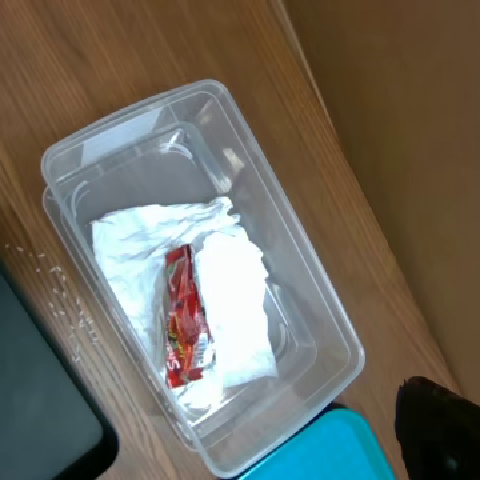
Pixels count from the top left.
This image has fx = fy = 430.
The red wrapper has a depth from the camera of 41.3 centimeters.
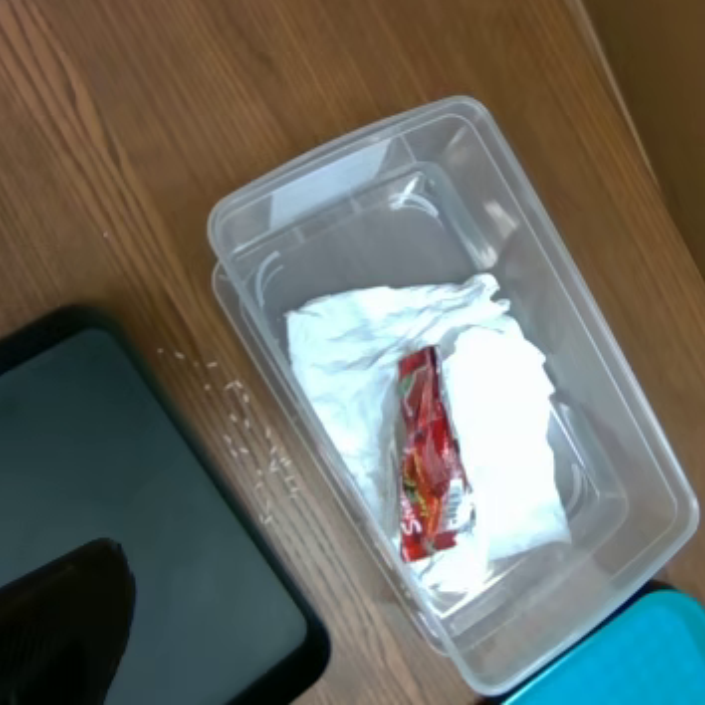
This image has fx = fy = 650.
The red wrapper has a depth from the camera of 41.2 centimeters.
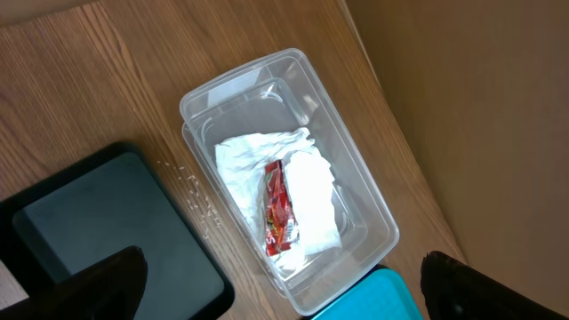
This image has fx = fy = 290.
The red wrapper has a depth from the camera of 41.2 centimeters.
